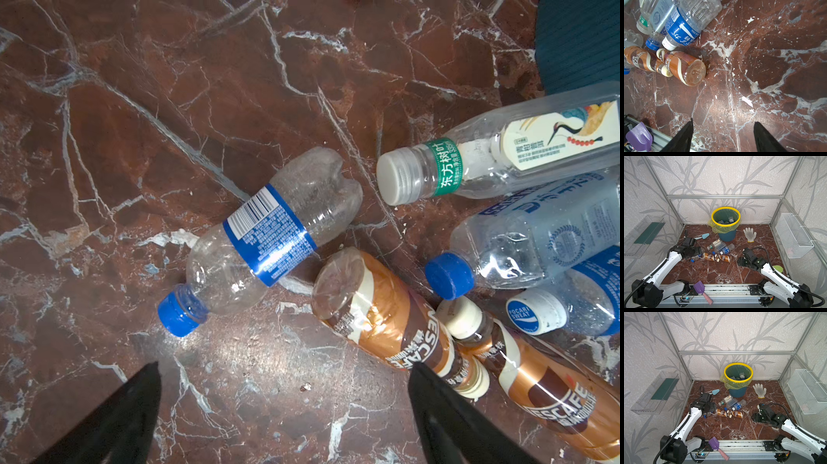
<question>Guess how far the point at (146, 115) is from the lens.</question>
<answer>19.2cm</answer>
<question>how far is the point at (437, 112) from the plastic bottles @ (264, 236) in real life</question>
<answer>19.2cm</answer>
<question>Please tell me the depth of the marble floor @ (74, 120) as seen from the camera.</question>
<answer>18.1cm</answer>
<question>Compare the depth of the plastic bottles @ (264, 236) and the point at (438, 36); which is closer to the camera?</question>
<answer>the plastic bottles @ (264, 236)</answer>
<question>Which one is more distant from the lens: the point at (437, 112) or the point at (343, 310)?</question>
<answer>the point at (437, 112)</answer>
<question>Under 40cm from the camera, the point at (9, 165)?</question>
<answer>yes</answer>
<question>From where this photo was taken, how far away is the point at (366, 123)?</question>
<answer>23.0cm</answer>
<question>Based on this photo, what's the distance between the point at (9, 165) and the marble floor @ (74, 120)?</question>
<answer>5.7cm</answer>
